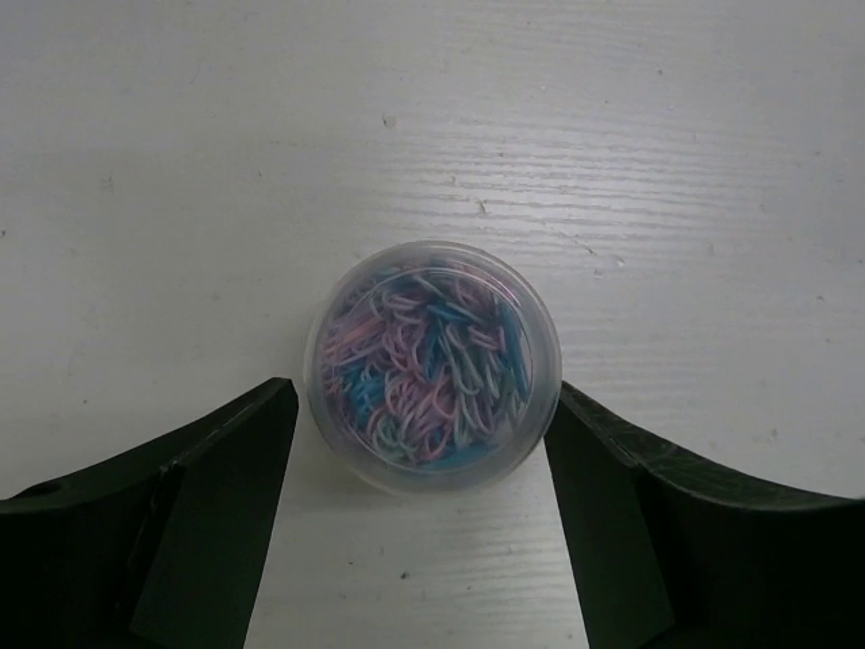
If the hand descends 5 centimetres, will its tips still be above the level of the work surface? no
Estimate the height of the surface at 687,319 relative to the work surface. 0 centimetres
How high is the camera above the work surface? 17 centimetres
